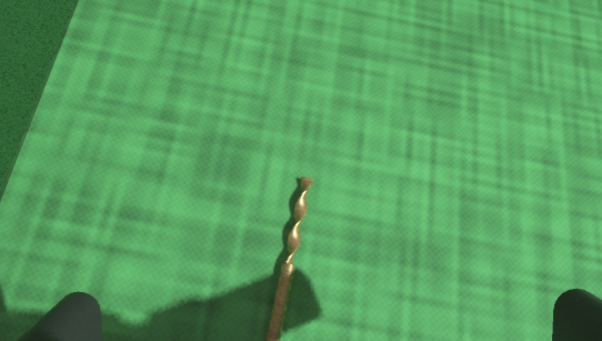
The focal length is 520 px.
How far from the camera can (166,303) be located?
0.607 ft

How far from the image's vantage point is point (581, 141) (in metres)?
0.243

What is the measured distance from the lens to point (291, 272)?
0.193 m

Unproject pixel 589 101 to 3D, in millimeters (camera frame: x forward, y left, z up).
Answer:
(252, -135, 32)

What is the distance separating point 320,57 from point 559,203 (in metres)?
0.120

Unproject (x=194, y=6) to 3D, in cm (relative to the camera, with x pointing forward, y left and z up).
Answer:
(23.2, 4.8, 7.5)

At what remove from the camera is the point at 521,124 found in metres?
0.240

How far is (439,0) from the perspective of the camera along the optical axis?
25.9 centimetres

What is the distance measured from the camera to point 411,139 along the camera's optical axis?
228mm

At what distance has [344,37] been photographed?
0.790 feet

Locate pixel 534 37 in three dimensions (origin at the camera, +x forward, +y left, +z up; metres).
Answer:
(0.261, -0.114, 0.065)

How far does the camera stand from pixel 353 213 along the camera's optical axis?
210 millimetres

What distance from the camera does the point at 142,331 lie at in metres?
0.180
